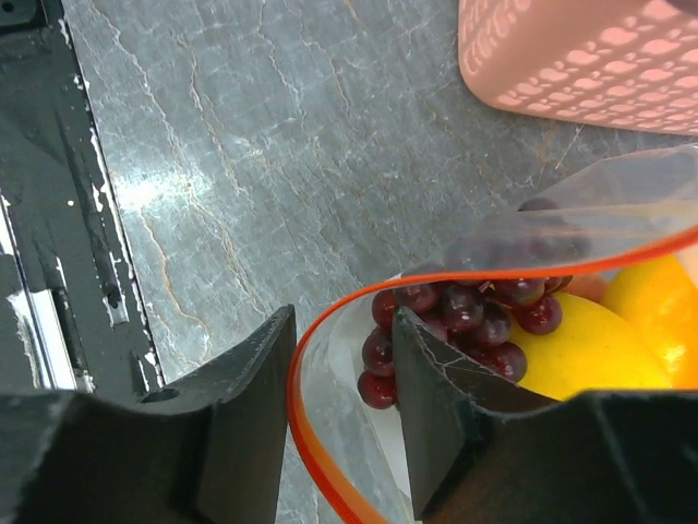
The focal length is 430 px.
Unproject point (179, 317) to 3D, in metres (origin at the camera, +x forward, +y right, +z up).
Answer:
(0.269, -0.107, -0.034)

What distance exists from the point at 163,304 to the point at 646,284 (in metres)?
0.267

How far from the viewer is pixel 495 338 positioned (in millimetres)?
159

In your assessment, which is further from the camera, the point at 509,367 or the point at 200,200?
the point at 200,200

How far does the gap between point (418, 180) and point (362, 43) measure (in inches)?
4.04

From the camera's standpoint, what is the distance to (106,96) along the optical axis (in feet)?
0.867

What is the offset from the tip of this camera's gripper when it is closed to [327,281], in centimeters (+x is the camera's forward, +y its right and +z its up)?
(13.6, -1.2, 0.5)

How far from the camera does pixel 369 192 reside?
292 millimetres

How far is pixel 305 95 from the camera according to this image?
0.938ft

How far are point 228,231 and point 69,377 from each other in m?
0.130

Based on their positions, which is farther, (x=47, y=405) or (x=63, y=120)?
(x=63, y=120)

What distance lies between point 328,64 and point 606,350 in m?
0.239

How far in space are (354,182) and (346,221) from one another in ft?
0.088

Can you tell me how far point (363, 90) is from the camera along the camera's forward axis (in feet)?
0.962

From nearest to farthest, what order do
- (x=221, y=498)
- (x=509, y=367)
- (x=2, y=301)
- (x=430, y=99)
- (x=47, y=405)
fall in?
(x=47, y=405), (x=221, y=498), (x=509, y=367), (x=2, y=301), (x=430, y=99)

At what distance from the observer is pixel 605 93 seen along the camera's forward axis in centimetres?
24.8

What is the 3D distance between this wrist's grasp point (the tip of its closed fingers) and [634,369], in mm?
126

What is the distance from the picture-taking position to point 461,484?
0.063 m

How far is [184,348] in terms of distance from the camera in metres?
0.269

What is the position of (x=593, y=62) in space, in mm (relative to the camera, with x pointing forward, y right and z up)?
(214, 124, 102)

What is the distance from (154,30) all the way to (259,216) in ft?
0.447

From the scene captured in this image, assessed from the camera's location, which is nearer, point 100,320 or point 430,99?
point 100,320

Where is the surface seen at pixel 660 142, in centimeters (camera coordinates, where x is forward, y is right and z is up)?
(33.5, 24.8, 9.6)

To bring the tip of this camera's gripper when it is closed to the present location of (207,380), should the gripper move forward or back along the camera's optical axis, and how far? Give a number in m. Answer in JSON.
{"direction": "back", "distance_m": 0.066}

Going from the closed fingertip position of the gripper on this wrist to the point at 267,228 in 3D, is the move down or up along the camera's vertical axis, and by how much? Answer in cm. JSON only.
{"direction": "up", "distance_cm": 4.0}

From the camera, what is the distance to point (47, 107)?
0.257 meters

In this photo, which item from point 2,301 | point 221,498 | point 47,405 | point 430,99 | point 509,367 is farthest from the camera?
point 430,99
